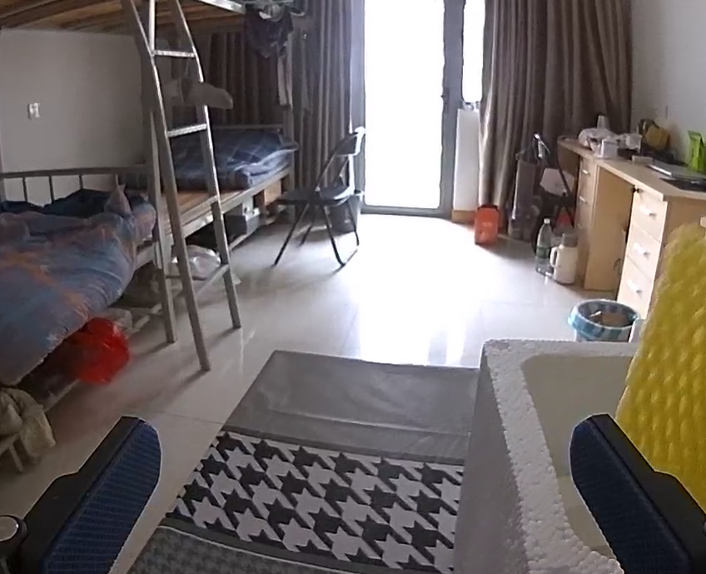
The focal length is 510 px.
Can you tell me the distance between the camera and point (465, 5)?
3392 millimetres

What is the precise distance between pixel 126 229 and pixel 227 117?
8.658 ft

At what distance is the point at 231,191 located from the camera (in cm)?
291.6

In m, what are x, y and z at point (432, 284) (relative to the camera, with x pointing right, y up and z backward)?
(0.428, 0.012, -2.748)

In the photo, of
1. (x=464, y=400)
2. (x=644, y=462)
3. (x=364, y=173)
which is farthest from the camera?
(x=364, y=173)

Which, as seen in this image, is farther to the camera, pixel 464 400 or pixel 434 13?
pixel 434 13

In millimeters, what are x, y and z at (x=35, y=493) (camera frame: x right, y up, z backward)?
(-921, -603, -1194)

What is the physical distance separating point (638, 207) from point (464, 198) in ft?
6.812

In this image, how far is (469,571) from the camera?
0.776ft

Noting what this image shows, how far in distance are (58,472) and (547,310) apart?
2.218m

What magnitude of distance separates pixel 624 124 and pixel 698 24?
1.255 m

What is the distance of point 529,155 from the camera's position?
3.127 metres

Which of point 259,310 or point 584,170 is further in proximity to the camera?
point 584,170

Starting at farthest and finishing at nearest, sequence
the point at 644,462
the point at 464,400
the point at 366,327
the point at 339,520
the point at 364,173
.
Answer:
the point at 364,173, the point at 366,327, the point at 464,400, the point at 339,520, the point at 644,462

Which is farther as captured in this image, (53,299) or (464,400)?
(53,299)

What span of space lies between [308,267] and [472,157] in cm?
167.4

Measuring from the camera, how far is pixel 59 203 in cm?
176.4

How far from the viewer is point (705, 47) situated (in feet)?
6.553

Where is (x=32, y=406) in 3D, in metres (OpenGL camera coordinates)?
(-1.006, -0.379, -1.352)

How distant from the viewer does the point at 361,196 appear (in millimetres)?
3985

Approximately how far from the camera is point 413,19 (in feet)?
11.516

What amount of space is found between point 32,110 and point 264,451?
2.617 meters

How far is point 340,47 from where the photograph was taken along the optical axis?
3463mm
